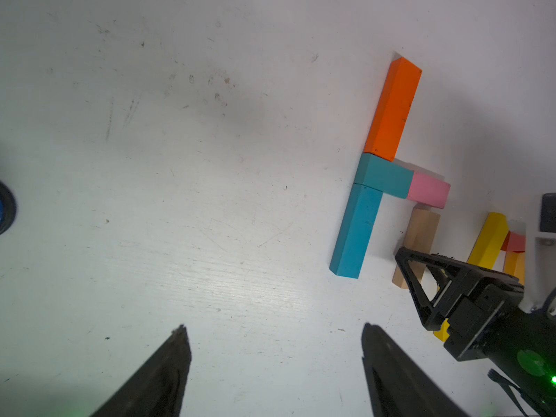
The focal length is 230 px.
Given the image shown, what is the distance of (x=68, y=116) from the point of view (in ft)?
0.528

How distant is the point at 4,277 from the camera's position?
0.543ft

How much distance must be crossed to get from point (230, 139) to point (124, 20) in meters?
0.101

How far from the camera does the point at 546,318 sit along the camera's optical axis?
15.9 cm

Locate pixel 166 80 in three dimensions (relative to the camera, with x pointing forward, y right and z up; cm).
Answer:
(17.5, -8.4, 9.0)

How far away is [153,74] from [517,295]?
314 mm

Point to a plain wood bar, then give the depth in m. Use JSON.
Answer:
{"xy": [421, 231], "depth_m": 0.263}

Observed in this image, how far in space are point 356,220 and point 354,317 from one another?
0.114 m

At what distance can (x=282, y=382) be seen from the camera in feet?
0.836

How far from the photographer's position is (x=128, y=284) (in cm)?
19.1

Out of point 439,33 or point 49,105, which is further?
point 439,33

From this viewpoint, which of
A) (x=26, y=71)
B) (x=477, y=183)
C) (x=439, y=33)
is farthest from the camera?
(x=477, y=183)

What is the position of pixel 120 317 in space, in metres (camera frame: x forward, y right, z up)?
(0.193, -0.129, -0.083)

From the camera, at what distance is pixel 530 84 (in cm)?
30.0

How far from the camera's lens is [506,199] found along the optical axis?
0.322m

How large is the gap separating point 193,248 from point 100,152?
0.313 feet

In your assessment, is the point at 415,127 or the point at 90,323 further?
the point at 415,127

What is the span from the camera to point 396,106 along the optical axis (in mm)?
225
